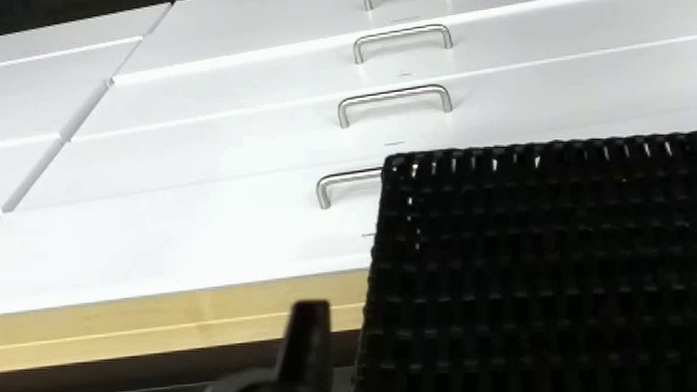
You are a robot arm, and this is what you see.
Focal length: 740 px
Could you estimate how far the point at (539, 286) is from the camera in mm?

Roughly 317 mm.

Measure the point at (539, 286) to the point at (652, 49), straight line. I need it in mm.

~508 mm

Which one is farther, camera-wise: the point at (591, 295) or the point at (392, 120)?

Farther: the point at (392, 120)

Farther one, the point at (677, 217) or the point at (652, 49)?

The point at (652, 49), by depth.

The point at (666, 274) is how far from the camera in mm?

311 mm or so.

